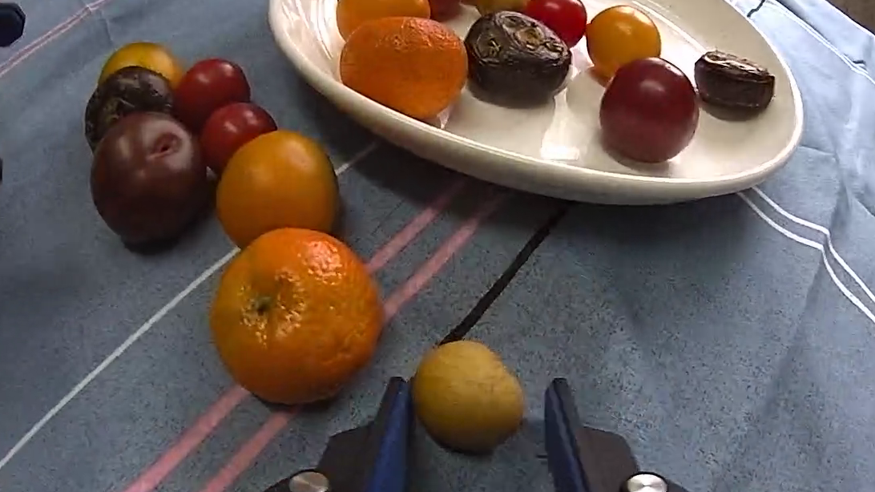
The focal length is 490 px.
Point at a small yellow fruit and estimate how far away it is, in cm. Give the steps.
Position in the image: (469, 397)
Edges: (430, 349), (500, 442)
Apparent span = sqrt((500 - 430)^2 + (442 - 349)^2) = 116 px
Actual span ≈ 2.8 cm
Distance from the camera = focal length * actual span / apparent span = 490 * 2.8 / 116 = 11.8 cm
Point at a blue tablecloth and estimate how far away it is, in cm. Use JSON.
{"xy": [758, 364], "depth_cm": 14.5}
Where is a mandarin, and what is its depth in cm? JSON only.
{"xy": [297, 316], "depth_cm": 10.3}
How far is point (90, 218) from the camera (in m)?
0.140
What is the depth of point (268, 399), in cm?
11.0
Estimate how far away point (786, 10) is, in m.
0.364
